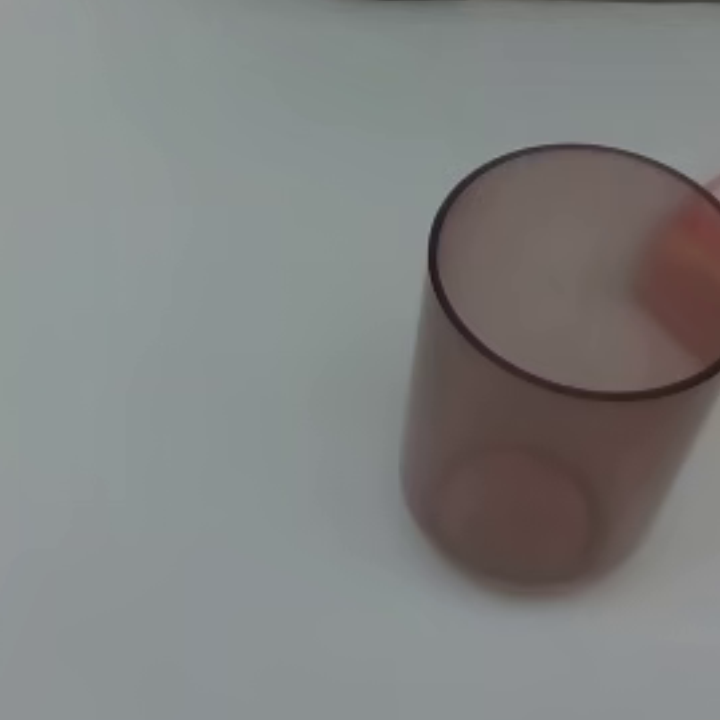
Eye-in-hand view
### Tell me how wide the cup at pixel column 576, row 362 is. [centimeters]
6.4cm

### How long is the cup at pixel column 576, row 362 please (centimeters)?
10.7cm

